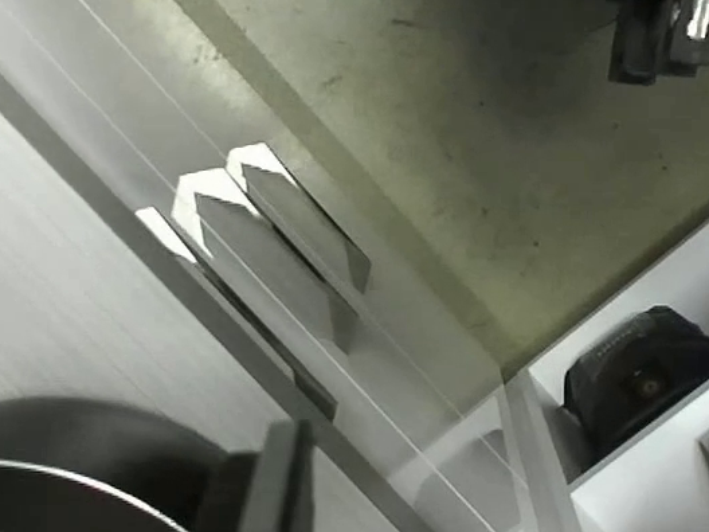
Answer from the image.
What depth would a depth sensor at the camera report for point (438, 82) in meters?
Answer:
1.39 m
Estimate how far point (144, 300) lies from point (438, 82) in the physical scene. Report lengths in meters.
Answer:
0.99 m
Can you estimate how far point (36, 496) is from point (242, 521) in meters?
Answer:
0.39 m
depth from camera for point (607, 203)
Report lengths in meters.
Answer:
1.40 m
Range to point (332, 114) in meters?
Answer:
1.41 m
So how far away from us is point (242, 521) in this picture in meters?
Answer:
0.13 m
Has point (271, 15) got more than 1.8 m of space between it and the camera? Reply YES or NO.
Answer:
NO
